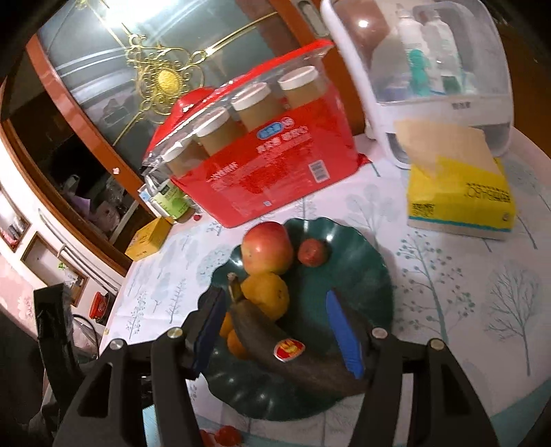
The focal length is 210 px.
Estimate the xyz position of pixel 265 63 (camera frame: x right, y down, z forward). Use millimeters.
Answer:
(-14, -225, 205)

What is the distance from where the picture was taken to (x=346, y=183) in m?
0.32

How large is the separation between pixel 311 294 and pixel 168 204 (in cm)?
44.7

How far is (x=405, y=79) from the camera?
0.22m

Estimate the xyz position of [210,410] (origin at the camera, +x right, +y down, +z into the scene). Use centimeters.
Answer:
(-8.1, 21.2, 18.2)

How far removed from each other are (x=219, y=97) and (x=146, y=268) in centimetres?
48.7

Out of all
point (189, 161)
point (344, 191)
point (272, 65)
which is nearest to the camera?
point (272, 65)

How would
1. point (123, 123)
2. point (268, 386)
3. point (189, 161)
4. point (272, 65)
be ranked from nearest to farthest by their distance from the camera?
1. point (268, 386)
2. point (272, 65)
3. point (189, 161)
4. point (123, 123)

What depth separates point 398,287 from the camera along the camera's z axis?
0.18 m

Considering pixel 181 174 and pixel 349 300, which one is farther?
pixel 181 174

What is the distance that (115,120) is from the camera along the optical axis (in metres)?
0.42

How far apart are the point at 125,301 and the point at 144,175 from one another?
0.36m

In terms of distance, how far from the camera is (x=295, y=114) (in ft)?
0.77

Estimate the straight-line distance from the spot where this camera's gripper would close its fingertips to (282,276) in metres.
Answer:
0.13

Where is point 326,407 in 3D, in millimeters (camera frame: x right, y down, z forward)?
(40, 136, 123)

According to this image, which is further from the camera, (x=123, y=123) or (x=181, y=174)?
(x=123, y=123)

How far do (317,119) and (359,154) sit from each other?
0.422ft

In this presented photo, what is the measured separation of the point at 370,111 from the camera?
229 millimetres

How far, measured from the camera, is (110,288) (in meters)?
1.19

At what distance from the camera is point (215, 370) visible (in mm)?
201

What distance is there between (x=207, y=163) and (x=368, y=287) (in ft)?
0.84

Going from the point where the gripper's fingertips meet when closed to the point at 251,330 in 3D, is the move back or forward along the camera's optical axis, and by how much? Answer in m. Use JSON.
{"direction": "forward", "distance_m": 0.038}

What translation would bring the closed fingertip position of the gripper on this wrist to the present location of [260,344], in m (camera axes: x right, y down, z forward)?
(-0.014, 0.054, 0.030)

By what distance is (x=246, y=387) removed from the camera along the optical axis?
177 millimetres

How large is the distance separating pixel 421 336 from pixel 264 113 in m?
0.30

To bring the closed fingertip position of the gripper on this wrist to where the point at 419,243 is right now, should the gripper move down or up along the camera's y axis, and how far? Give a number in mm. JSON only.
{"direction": "up", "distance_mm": 29}

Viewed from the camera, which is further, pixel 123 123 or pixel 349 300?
pixel 123 123
